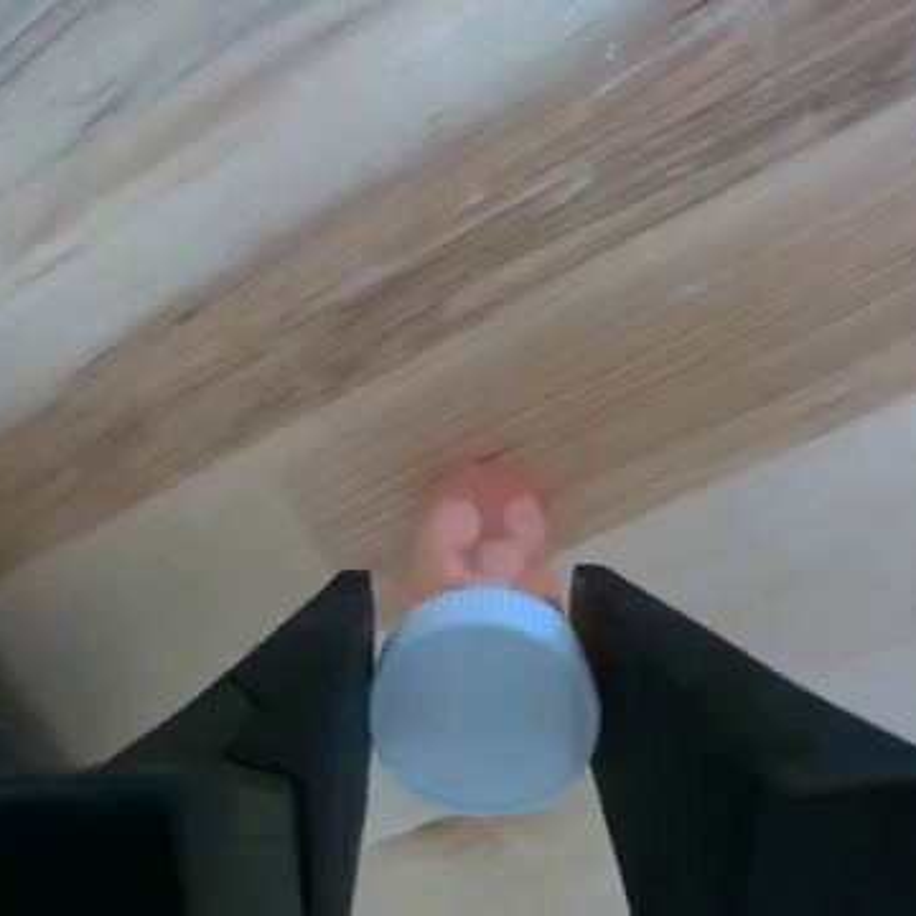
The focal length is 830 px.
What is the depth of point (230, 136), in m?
0.133
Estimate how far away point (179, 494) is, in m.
0.154
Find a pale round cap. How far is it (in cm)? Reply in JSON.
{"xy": [487, 688], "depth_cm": 8.7}
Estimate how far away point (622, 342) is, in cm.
13.7
